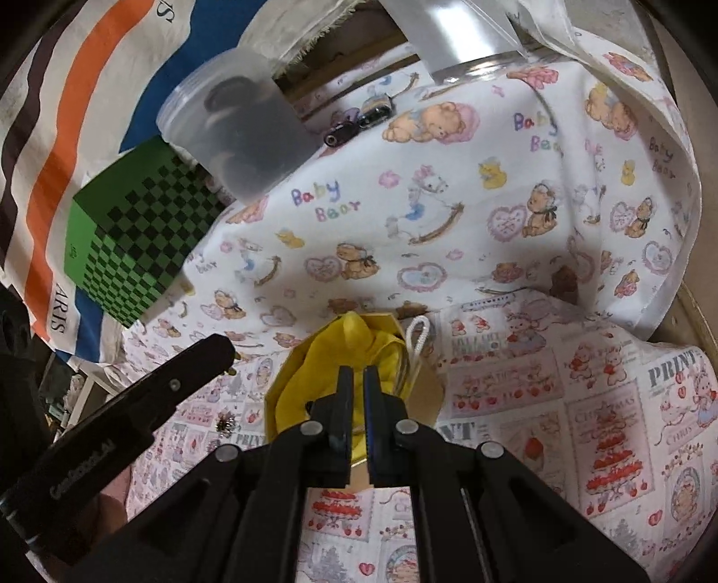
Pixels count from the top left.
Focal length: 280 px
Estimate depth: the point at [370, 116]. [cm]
13.2 cm
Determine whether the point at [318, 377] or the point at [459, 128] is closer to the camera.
The point at [459, 128]
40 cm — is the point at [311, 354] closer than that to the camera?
Yes
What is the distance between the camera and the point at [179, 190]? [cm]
22.8 cm
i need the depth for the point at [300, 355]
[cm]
21.9 cm
